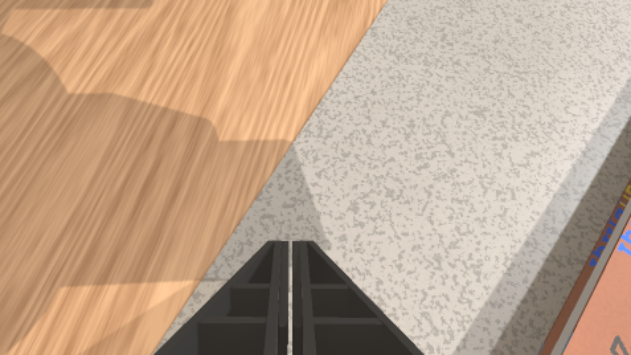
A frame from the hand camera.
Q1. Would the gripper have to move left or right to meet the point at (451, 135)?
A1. From what I can see, right.

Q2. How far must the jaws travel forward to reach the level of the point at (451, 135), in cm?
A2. Still 3.8 centimetres.

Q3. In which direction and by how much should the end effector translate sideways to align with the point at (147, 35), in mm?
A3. About 53 millimetres left, I think.

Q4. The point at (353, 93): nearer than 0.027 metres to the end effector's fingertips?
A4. No.

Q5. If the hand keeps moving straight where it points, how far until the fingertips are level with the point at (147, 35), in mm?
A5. Still 63 millimetres.

